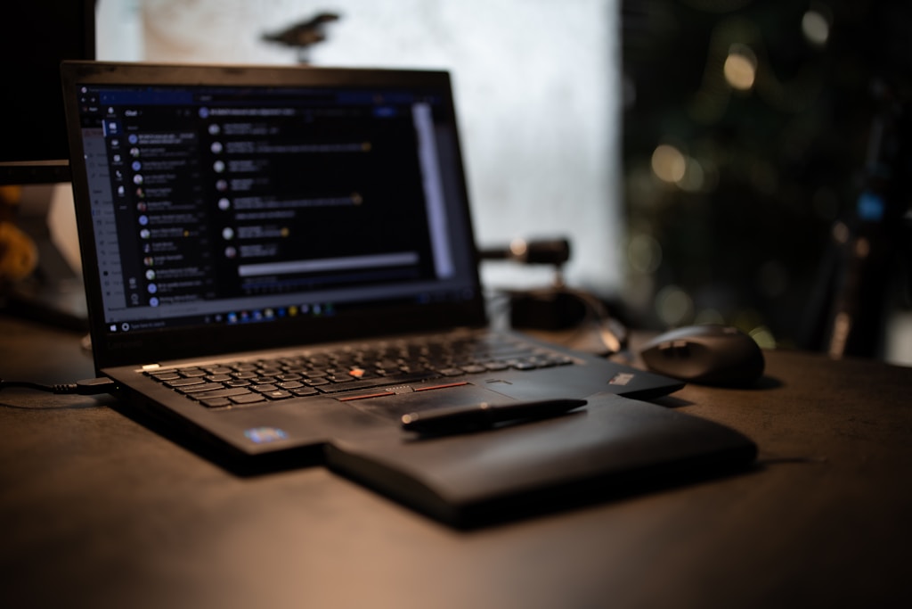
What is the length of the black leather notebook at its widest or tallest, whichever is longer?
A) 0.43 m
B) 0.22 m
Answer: B
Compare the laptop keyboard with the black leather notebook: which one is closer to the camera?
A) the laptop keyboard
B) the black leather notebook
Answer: B
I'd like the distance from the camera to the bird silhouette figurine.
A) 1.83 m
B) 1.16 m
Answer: B
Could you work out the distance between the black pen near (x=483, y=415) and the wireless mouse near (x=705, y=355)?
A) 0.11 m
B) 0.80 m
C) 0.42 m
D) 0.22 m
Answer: D
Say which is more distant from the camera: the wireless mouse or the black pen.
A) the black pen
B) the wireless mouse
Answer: B
